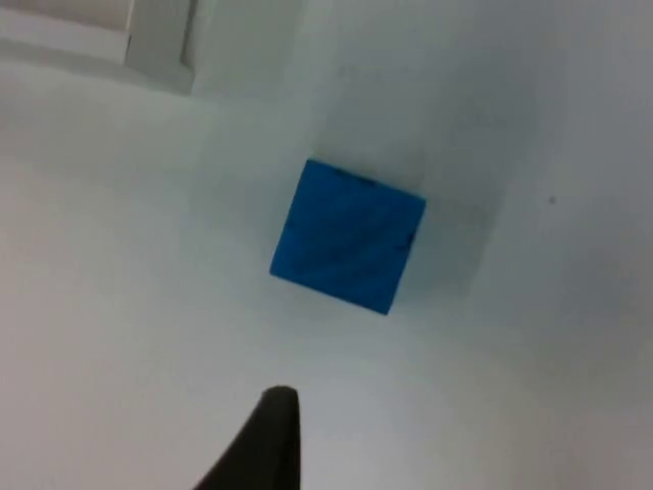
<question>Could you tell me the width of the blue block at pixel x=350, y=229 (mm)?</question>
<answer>Something like 48 mm.</answer>
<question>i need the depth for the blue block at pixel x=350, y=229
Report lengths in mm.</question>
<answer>I'd estimate 237 mm.</answer>
